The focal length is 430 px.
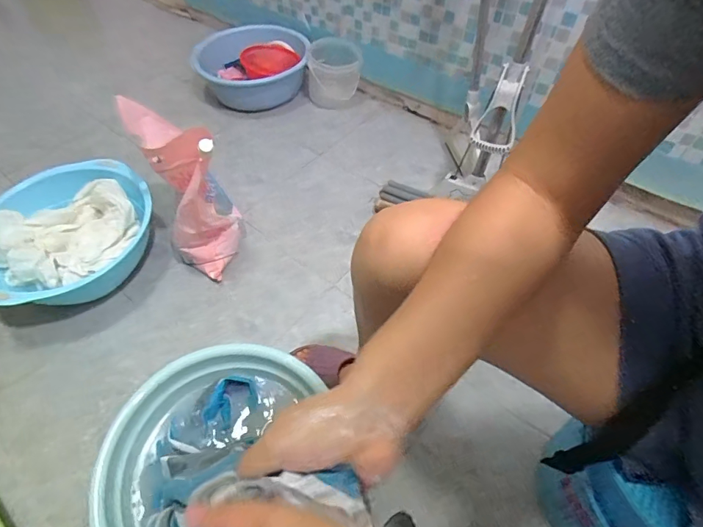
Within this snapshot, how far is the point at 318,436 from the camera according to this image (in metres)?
0.26

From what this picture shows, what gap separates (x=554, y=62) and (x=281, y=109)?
750 mm

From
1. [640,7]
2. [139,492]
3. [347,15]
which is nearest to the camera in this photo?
[640,7]

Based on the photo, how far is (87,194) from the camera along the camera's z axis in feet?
3.05

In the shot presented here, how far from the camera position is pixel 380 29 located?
3.906ft

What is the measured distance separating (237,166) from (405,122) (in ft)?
1.66

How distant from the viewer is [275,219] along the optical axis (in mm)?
1026

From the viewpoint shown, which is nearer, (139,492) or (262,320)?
(139,492)

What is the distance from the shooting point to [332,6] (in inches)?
48.68

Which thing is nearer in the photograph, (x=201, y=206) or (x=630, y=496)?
(x=630, y=496)

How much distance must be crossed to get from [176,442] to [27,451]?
29.3cm

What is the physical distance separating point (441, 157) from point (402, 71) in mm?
290

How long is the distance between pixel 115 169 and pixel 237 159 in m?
0.32

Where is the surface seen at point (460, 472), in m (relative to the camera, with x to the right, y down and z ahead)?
(0.173, 0.333, 0.709)

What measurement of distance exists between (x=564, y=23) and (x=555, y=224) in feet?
2.67

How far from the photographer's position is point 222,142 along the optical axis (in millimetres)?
1220

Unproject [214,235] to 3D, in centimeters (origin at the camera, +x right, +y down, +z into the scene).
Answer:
(-28.4, -5.9, 87.7)

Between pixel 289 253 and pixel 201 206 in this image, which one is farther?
pixel 289 253

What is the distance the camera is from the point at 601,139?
0.922 ft

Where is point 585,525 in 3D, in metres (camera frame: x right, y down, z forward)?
(0.289, 0.324, 0.560)

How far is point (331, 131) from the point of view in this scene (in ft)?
4.14

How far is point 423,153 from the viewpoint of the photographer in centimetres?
119.1

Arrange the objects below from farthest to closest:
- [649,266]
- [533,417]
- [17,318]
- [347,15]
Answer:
1. [347,15]
2. [17,318]
3. [533,417]
4. [649,266]
